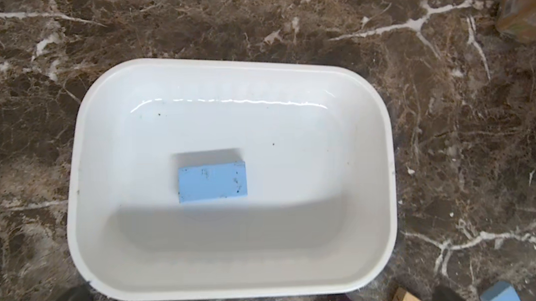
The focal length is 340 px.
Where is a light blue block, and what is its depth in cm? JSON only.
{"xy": [212, 181], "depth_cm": 29.6}
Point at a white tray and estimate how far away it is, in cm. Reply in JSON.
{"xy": [305, 237], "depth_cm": 31.3}
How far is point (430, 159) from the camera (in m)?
0.34
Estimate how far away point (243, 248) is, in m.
0.30
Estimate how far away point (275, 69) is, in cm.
27.1
